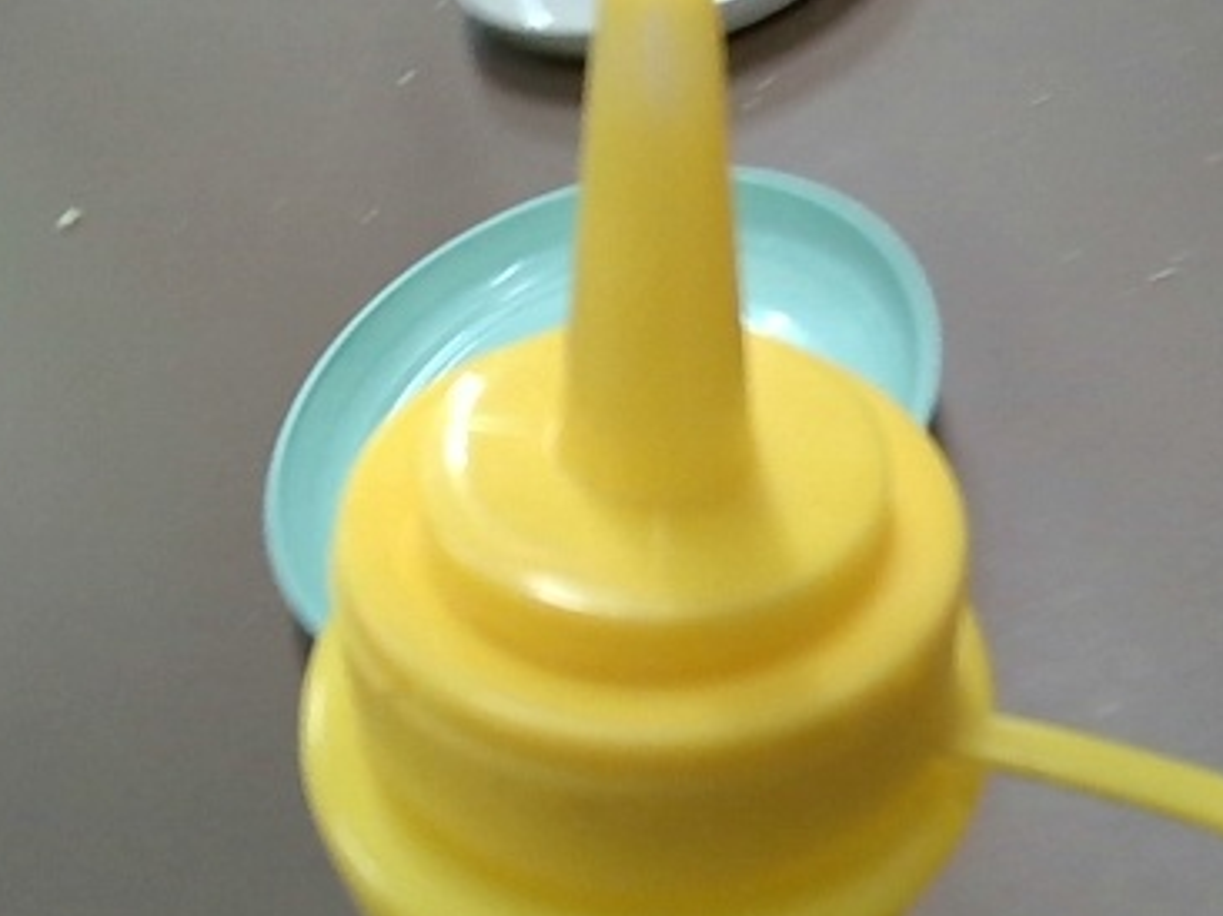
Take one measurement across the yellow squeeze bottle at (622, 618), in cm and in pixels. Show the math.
Actual size ~ 4.5 cm
Opposite edges: (304, 771), (943, 465)
Size in pixels = sqrt((943 - 304)**2 + (771 - 465)**2) = 708 px
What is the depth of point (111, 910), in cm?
32.8
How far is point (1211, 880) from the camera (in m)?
0.269
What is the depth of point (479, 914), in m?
0.075
